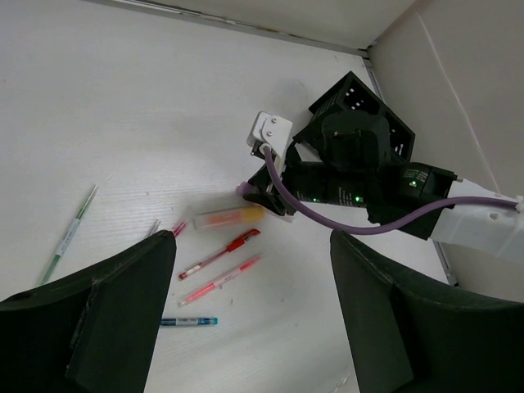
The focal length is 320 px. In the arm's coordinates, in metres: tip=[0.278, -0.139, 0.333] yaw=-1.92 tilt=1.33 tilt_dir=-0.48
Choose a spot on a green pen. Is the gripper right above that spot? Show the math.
Green pen: pixel (64, 243)
Where the gripper would land: (135, 301)
Error right in the picture: about -0.093 m
Error up in the picture: about 0.063 m
Picture right, in the arm's axes = (cos(yaw), sin(yaw)) = (cos(-1.92), sin(-1.92)) = (-0.342, -0.940)
Picture up, in the arm's axes = (-sin(yaw), cos(yaw)) = (0.940, -0.342)
Move = error right * picture right + error up * picture up = -0.093 * (-0.342, -0.940) + 0.063 * (0.940, -0.342) = (0.091, 0.066) m
New position = tip + move = (0.278, -0.139) + (0.091, 0.066) = (0.369, -0.073) m
Length of the move = sqrt(0.091^2 + 0.066^2) = 0.112 m
Lined up (within 0.02 m)? 0.112 >= 0.02, so no
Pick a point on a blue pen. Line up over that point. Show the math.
Blue pen: pixel (172, 323)
Where the gripper would land: (135, 301)
Error right in the picture: about 0.048 m
Error up in the picture: about -0.025 m
Picture right, in the arm's axes = (cos(yaw), sin(yaw)) = (cos(-1.92), sin(-1.92)) = (-0.342, -0.940)
Picture up, in the arm's axes = (-sin(yaw), cos(yaw)) = (0.940, -0.342)
Move = error right * picture right + error up * picture up = 0.048 * (-0.342, -0.940) + (-0.025) * (0.940, -0.342) = (-0.040, -0.037) m
New position = tip + move = (0.278, -0.139) + (-0.040, -0.037) = (0.238, -0.176) m
Length of the move = sqrt((-0.040)^2 + (-0.037)^2) = 0.054 m
Already lined up (within 0.02 m)? 0.054 >= 0.02, so no
